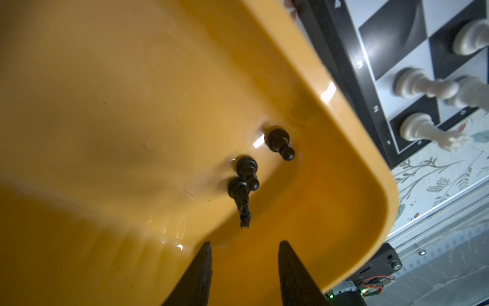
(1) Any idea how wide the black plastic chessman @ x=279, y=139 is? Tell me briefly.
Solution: Close to 1.3 centimeters.
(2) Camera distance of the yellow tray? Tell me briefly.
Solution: About 9.4 centimeters from the camera.
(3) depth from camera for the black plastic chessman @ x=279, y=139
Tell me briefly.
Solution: 11.4 centimeters or so.
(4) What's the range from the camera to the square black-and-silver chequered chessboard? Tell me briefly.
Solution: It's roughly 9.0 centimeters from the lens.
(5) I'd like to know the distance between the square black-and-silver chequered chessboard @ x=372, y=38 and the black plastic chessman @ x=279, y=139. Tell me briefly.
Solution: Best guess: 6.9 centimeters.
